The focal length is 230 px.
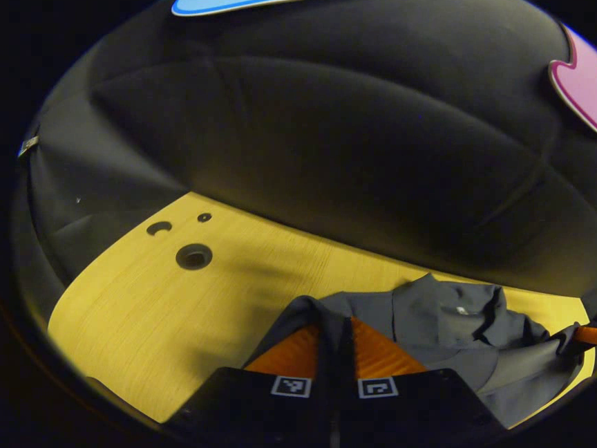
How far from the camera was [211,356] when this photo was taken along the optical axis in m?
0.175

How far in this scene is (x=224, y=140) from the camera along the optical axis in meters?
0.238

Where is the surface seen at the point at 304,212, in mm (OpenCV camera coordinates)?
(8, -17, 294)

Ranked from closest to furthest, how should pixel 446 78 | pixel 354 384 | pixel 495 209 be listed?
pixel 354 384, pixel 446 78, pixel 495 209

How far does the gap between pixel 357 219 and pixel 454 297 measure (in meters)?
0.189

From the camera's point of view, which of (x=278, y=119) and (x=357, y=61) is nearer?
(x=357, y=61)

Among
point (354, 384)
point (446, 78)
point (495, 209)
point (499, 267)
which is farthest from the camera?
point (499, 267)

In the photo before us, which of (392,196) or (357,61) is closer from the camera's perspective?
(357,61)

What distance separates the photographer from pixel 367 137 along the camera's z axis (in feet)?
0.559

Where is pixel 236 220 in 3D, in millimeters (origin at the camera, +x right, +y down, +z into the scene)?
(-101, -6, 350)

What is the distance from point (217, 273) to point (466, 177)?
304 mm

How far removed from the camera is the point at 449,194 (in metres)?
0.177

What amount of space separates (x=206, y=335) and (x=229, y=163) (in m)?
0.233

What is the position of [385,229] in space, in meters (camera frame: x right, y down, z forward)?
(0.106, 0.007, 0.256)

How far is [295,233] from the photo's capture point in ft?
1.096

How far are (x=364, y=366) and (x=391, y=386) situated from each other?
2.4 cm

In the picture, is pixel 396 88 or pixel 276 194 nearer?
pixel 396 88

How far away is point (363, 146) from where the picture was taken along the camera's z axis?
0.179 meters

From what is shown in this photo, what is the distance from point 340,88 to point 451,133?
9.9cm

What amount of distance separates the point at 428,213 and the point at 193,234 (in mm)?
324

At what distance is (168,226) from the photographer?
1.072ft

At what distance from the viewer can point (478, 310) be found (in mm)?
216

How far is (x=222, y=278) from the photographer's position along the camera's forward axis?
261mm
